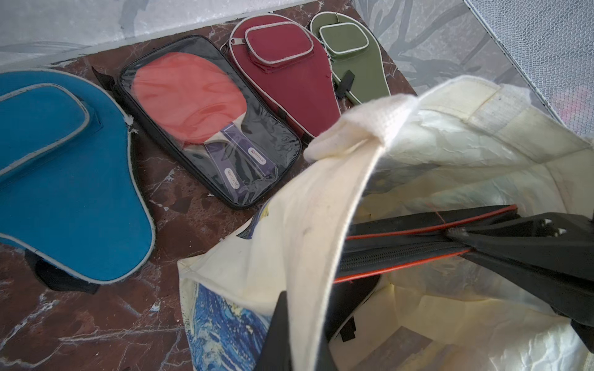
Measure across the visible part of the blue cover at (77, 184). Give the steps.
Actual size ≈ 26.1 cm
Endpoints: (77, 76), (77, 291)
Size in pixels = 291 - 76 = 215 px
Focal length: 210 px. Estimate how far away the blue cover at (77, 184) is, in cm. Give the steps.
Depth = focal length × actual size / size in pixels = 210 × 26.1 / 215 = 25.5 cm
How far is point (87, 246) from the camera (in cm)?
23.8
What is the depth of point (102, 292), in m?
0.254
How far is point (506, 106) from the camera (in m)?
0.127
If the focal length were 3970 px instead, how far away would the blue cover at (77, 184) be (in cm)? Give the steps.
Depth = focal length × actual size / size in pixels = 3970 × 26.1 / 215 = 481.9 cm
